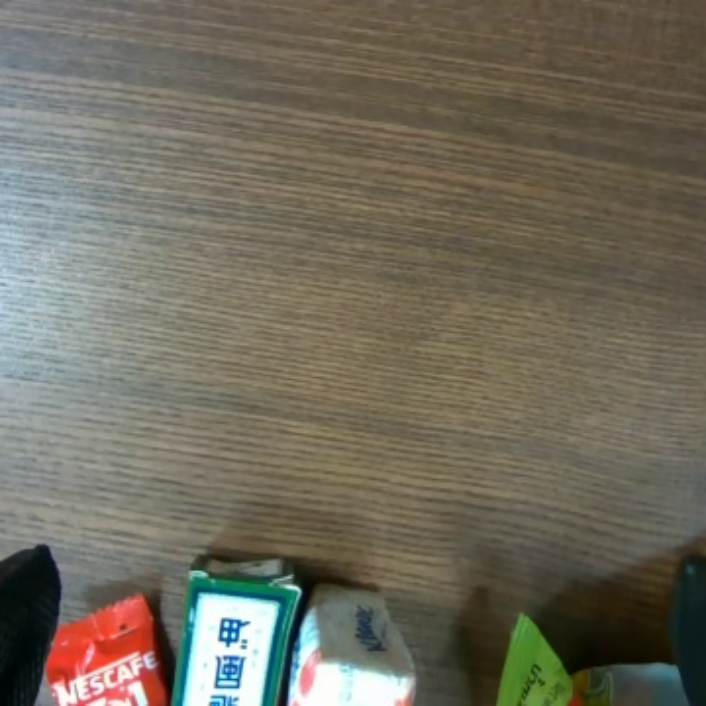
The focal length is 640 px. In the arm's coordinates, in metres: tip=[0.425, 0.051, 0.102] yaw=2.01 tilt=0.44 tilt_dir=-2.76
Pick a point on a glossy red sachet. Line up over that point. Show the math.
Glossy red sachet: pixel (104, 665)
Spot straight below the gripper: (354, 461)
Gap right in the image ≈ -0.077 m
Gap up in the image ≈ -0.062 m
Image right, in the arm's axes = (cos(yaw), sin(yaw)) = (cos(2.01), sin(2.01)) = (-0.425, 0.905)
Image up, in the arm's axes = (-sin(yaw), cos(yaw)) = (-0.905, -0.425)
Move = gap right × image right + gap up × image up = -0.077 × (-0.425, 0.905) + (-0.062) × (-0.905, -0.425) = (0.089, -0.043) m
Goal = tip + move = (0.425, 0.051) + (0.089, -0.043) = (0.514, 0.008) m
Distance to move = √(0.089² + (-0.043)²) = 0.099 m
Lined up already (within 0.02 m)? 0.099 ≥ 0.02, so no
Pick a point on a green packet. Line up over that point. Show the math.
Green packet: pixel (528, 675)
Spot straight below the gripper: (354, 461)
Gap right in the image ≈ 0.050 m
Gap up in the image ≈ -0.058 m
Image right, in the arm's axes = (cos(yaw), sin(yaw)) = (cos(2.01), sin(2.01)) = (-0.425, 0.905)
Image up, in the arm's axes = (-sin(yaw), cos(yaw)) = (-0.905, -0.425)
Move = gap right × image right + gap up × image up = 0.050 × (-0.425, 0.905) + (-0.058) × (-0.905, -0.425) = (0.031, 0.070) m
Goal = tip + move = (0.425, 0.051) + (0.031, 0.070) = (0.456, 0.121) m
Distance to move = √(0.031² + 0.070²) = 0.077 m
Lined up already (within 0.02 m)? 0.077 ≥ 0.02, so no
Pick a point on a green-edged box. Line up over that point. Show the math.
Green-edged box: pixel (244, 595)
Spot straight below the gripper: (354, 461)
Gap right in the image ≈ -0.032 m
Gap up in the image ≈ -0.035 m
Image right, in the arm's axes = (cos(yaw), sin(yaw)) = (cos(2.01), sin(2.01)) = (-0.425, 0.905)
Image up, in the arm's axes = (-sin(yaw), cos(yaw)) = (-0.905, -0.425)
Move = gap right × image right + gap up × image up = -0.032 × (-0.425, 0.905) + (-0.035) × (-0.905, -0.425) = (0.045, -0.014) m
Goal = tip + move = (0.425, 0.051) + (0.045, -0.014) = (0.470, 0.037) m
Distance to move = √(0.045² + (-0.014)²) = 0.047 m
Lined up already (within 0.02 m)? 0.047 ≥ 0.02, so no
